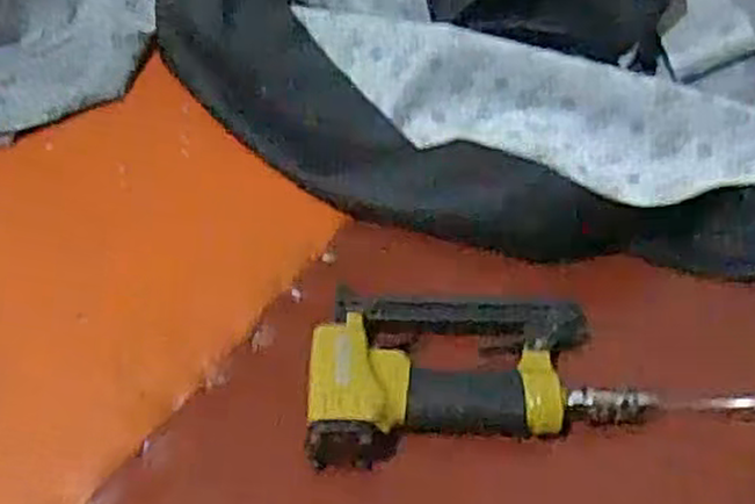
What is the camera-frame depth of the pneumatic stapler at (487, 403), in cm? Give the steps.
Opposite edges: (306, 418), (648, 405)
Real size across the view ~ 23.7 cm
Apparent size = sqrt((648 - 306)**2 + (418 - 405)**2) = 342 px
Focal length ~ 850 px
Distance = focal length * real size / apparent size = 850 * 23.7 / 342 = 58.9 cm
